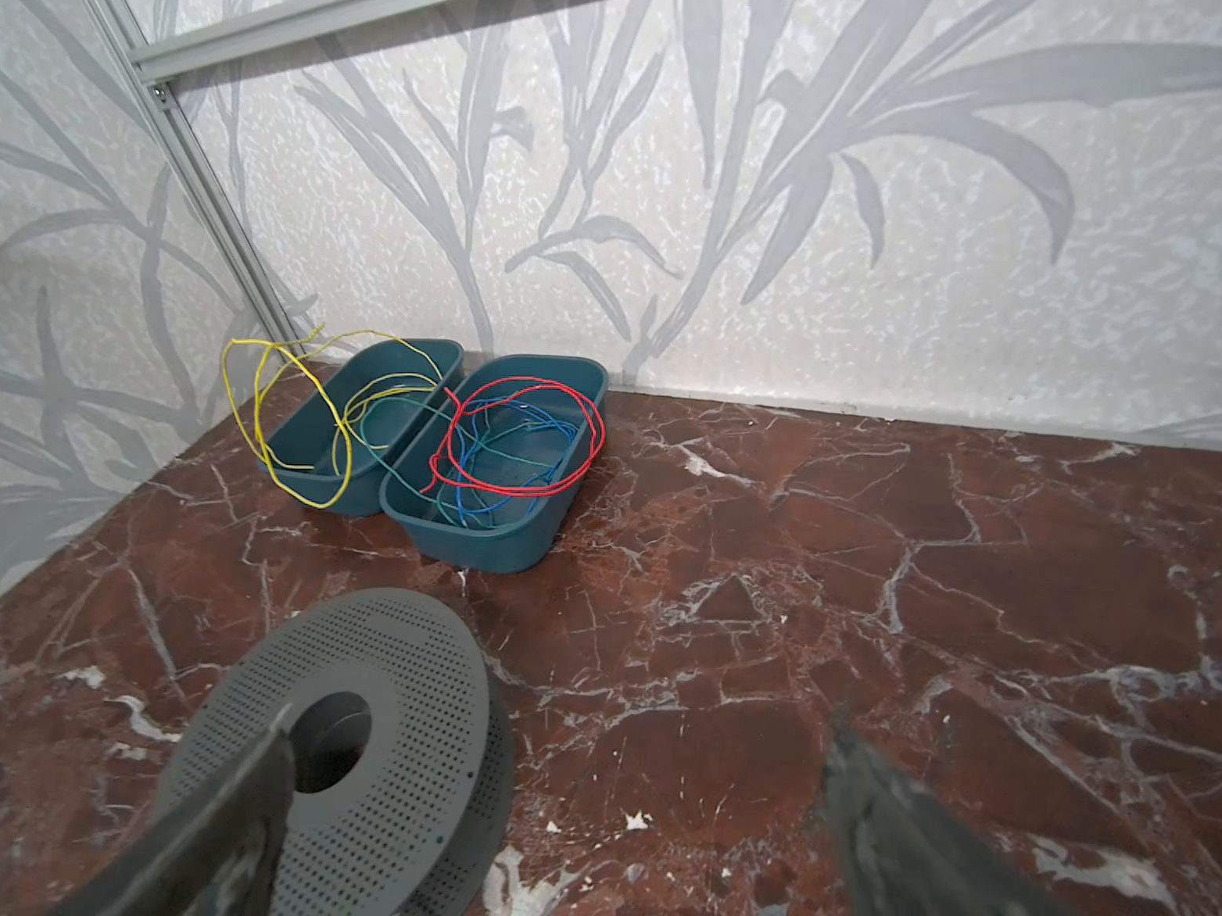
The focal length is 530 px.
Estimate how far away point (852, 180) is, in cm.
45.1
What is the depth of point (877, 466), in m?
0.47
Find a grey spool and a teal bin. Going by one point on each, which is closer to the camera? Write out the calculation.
Grey spool: at (374, 670), depth ~ 34.1 cm
Teal bin: at (301, 441), depth ~ 61.0 cm
Depths: 34.1 < 61.0
Closer: grey spool
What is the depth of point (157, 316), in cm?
73.6
